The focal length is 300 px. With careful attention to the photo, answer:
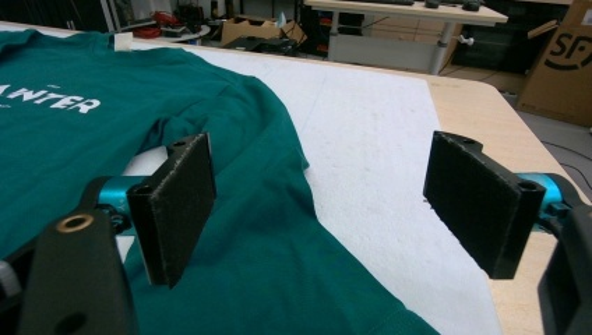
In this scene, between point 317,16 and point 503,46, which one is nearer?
point 503,46

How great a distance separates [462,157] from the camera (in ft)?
0.31

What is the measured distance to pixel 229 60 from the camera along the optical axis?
41.3cm

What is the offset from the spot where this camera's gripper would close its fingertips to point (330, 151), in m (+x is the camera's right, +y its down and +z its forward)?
(0.019, -0.019, 0.129)

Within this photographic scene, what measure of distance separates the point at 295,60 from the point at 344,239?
12.84 inches

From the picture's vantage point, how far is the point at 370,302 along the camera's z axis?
13.4cm

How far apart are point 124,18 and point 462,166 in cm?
247.9

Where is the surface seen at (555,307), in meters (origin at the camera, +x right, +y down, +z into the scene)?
(0.058, 0.032, 0.068)

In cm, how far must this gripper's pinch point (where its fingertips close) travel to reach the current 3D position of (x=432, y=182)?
4.3

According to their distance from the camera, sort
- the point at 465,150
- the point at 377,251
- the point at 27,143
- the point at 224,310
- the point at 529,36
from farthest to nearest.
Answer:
the point at 529,36, the point at 27,143, the point at 377,251, the point at 224,310, the point at 465,150

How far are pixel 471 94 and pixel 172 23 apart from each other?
243.3cm

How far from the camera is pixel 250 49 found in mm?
1627

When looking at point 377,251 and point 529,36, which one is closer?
point 377,251

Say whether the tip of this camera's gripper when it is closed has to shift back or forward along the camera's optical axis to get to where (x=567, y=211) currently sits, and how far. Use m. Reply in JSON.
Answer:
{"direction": "back", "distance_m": 0.041}

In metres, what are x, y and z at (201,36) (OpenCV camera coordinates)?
(-0.709, -0.983, 2.282)

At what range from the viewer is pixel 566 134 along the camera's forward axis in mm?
1616

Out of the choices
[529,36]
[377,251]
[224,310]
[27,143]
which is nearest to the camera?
[224,310]

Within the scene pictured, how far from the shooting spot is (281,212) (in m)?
0.17

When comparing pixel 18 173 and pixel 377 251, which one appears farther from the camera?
pixel 18 173

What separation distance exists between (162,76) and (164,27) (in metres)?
2.24

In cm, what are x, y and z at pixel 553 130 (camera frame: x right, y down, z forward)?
(141.2, -20.1, 164.9)

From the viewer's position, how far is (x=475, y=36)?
176.2 cm

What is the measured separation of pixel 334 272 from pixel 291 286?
0.02 meters

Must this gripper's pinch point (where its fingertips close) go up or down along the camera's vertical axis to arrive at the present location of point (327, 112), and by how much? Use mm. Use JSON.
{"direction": "up", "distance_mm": 60}

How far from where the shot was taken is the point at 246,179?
0.19m

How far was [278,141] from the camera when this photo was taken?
22.5cm

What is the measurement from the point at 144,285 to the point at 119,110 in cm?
19.2
